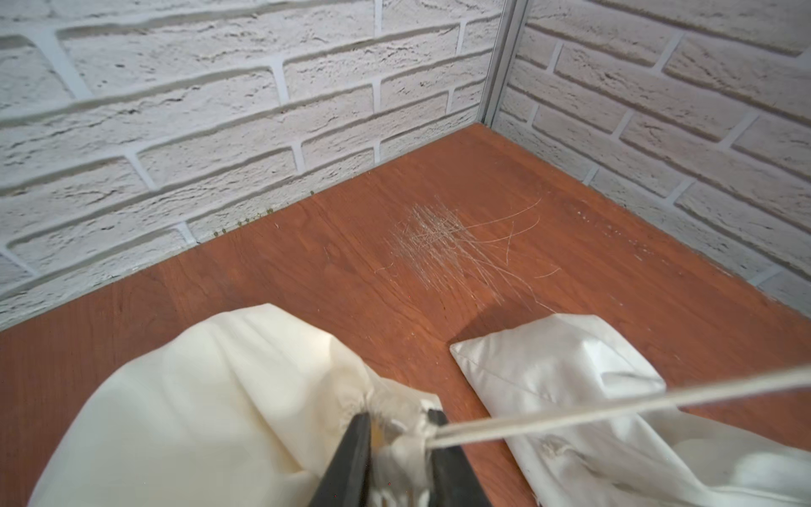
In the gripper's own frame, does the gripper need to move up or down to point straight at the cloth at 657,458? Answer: down
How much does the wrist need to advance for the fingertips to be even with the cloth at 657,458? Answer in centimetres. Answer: 3.5 centimetres
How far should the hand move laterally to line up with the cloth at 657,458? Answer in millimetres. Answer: right: 148 millimetres
